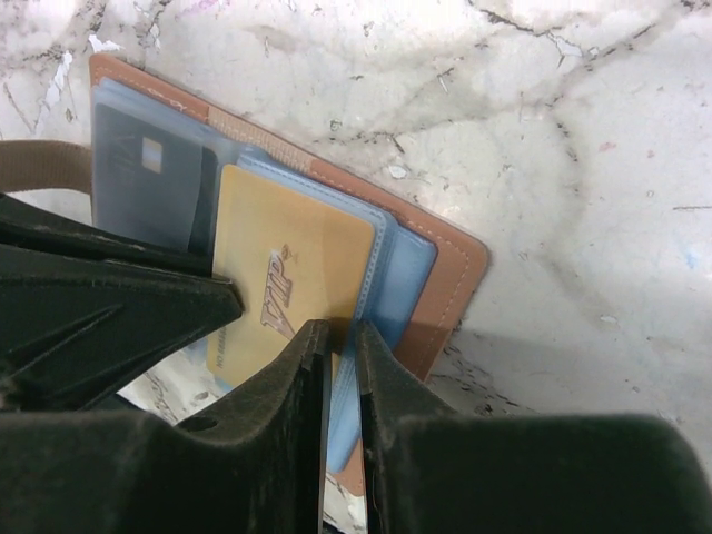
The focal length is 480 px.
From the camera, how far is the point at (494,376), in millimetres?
138 millimetres
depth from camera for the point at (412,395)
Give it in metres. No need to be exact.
0.09 metres
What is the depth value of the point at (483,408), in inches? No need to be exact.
6 inches
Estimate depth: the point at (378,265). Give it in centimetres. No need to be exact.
14 centimetres
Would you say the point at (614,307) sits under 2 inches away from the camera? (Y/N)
N
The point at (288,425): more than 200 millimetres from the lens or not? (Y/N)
N
